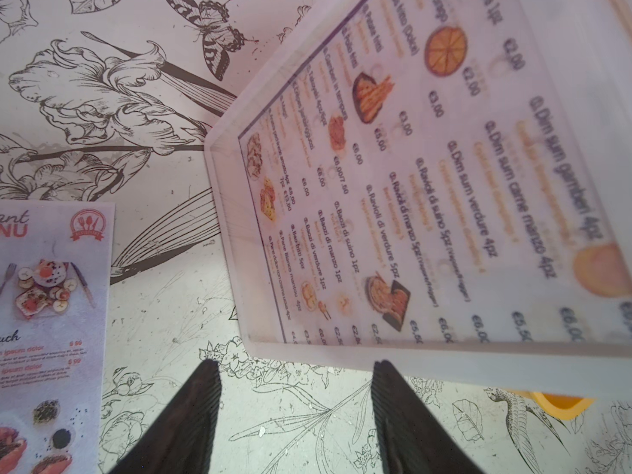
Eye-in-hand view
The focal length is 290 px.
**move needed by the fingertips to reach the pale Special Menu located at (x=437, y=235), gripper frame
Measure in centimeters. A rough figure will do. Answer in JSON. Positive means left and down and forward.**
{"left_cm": -5, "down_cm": -3, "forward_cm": 3}

